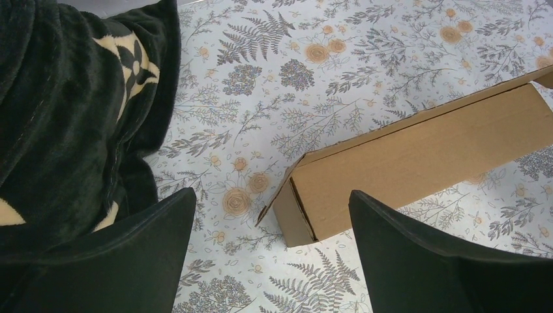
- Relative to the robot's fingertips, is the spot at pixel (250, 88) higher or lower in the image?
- higher
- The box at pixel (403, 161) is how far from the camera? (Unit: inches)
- roughly 9.2 inches
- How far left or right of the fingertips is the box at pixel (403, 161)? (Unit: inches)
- 4.2 inches to the right
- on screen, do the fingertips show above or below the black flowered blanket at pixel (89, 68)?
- below
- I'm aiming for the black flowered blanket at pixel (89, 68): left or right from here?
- left
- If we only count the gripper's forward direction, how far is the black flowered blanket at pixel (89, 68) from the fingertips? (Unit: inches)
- roughly 7.8 inches
